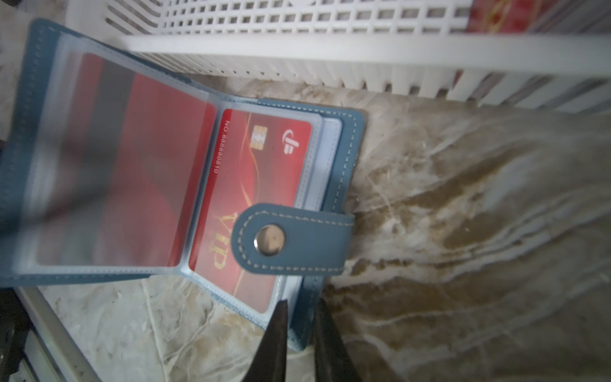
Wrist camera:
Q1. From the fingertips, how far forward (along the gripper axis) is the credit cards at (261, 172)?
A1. 0.035 m

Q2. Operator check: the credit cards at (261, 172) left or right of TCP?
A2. Left

